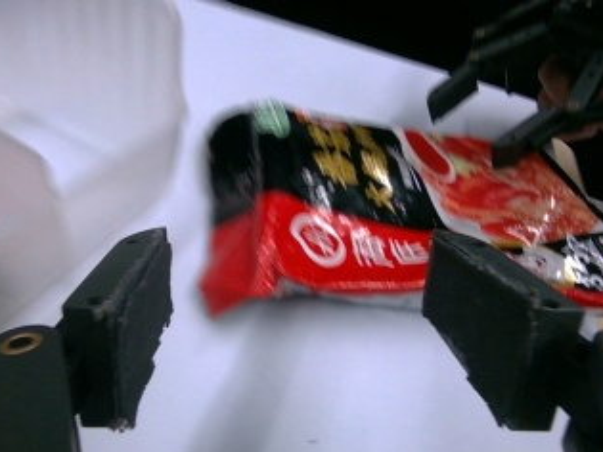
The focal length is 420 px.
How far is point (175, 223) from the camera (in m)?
0.217
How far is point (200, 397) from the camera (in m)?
0.157
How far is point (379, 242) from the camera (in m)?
0.199
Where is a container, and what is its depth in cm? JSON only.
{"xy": [29, 87], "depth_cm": 24.7}
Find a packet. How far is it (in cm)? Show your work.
Pixel: (337, 188)
Endpoints: (212, 208), (599, 213)
Apparent span = √((599 − 212)² + (213 − 208)²) = 387 px
True span ≈ 20.5 cm
Distance = focal length × true span / apparent span = 420 × 20.5 / 387 = 22.2 cm
